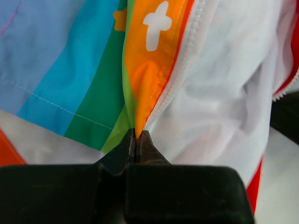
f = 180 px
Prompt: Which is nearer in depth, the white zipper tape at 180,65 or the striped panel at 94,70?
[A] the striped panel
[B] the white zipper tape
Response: [B]

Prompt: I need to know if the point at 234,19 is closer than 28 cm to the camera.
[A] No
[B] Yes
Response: [B]

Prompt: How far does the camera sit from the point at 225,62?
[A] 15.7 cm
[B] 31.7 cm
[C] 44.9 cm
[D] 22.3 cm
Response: [A]

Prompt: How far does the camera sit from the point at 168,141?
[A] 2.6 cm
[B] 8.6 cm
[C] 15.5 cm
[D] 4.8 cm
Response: [C]

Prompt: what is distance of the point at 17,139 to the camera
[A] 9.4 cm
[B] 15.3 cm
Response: [B]

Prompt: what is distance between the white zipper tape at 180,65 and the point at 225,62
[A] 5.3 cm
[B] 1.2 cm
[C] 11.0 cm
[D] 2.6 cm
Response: [A]

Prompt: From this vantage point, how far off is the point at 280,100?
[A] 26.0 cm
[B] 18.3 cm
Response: [B]

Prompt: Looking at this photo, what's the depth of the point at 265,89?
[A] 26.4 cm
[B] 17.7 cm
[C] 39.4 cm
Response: [B]

